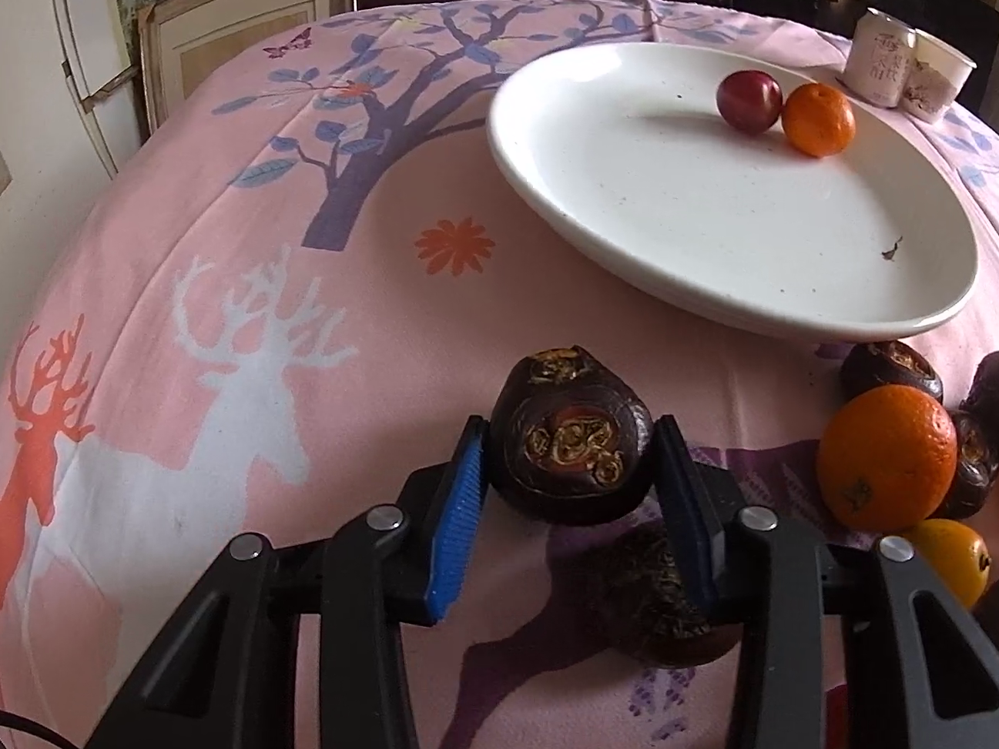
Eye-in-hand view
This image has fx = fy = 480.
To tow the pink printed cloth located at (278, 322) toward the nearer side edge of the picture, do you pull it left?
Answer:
yes
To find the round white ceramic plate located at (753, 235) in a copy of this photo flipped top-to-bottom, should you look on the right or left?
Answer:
right
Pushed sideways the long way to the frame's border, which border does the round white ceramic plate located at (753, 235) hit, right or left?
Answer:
left
